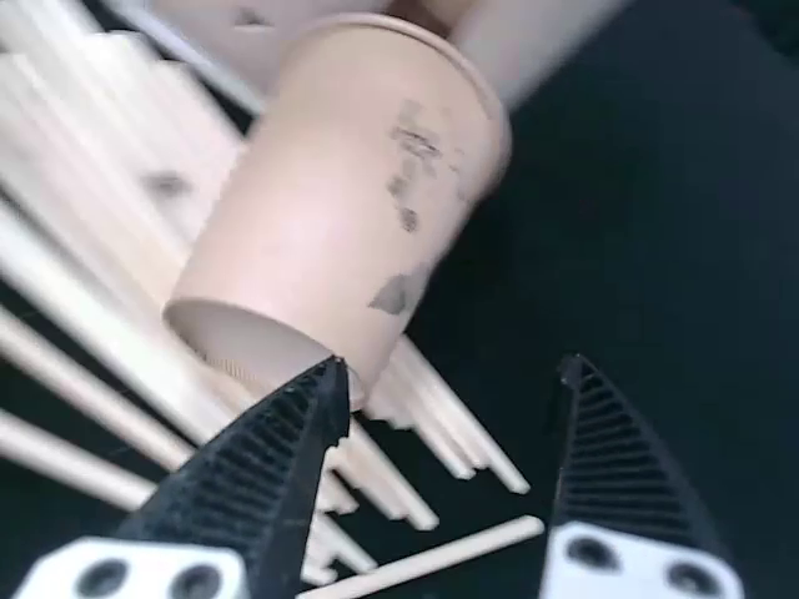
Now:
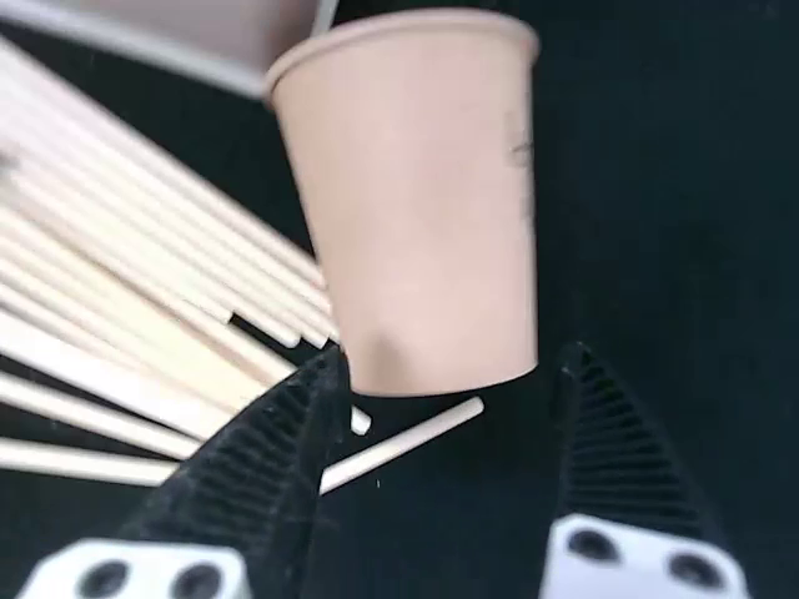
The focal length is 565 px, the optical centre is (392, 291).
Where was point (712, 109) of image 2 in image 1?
[720, 298]
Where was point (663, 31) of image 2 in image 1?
[682, 232]
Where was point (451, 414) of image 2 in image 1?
[508, 527]
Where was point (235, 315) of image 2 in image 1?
hidden
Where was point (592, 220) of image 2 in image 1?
[633, 366]
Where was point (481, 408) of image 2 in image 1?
[535, 528]
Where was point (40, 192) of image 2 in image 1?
[172, 227]
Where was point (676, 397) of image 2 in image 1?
hidden
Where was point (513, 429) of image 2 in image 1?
hidden
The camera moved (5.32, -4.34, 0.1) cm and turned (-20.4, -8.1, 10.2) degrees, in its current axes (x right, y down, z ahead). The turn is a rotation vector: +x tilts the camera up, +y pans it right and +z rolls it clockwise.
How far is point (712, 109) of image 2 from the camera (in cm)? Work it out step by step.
Match in image 1: (720, 298)
Lens distortion: small
Corrected for the turn = (720, 298) rotated by (20.4, 8.1, -10.2) degrees = (849, -2)
Shift in x = 849 - 712 = 137 px
Pixels from centre = 849 - 392 = 457 px
Depth = (focal length × move right - pixels from centre × move ahead) / shift = (565 × 5.32 - 457 × 0.1) / 137 = (3005.8 - 45.7) / 137 = 2960.1 / 137 = 21.6 cm
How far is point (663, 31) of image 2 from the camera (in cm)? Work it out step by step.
Match in image 1: (682, 232)
Lens distortion: small
Corrected for the turn = (682, 232) rotated by (20.4, 8.1, -10.2) degrees = (802, -80)
Shift in x = 802 - 663 = 139 px
Pixels from centre = 802 - 392 = 410 px
Depth = (focal length × move right - pixels from centre × move ahead) / shift = (565 × 5.32 - 410 × 0.1) / 139 = (3005.8 - 41) / 139 = 2964.8 / 139 = 21.3 cm
